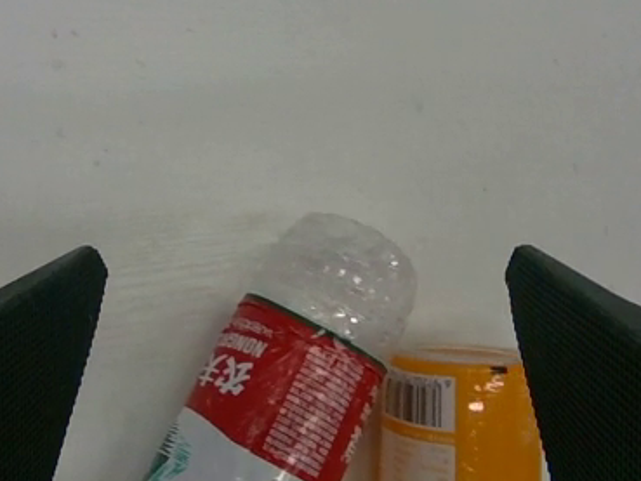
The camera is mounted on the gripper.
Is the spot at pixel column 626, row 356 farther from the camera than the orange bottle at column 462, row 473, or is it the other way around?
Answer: orange bottle at column 462, row 473
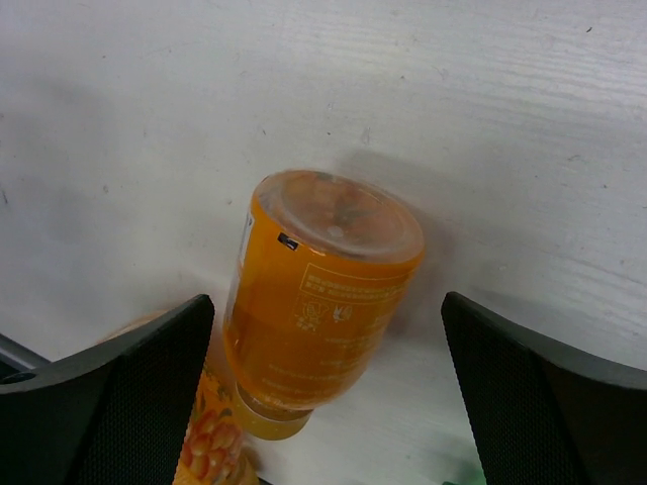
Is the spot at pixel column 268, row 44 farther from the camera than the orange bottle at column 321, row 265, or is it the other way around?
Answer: spot at pixel column 268, row 44
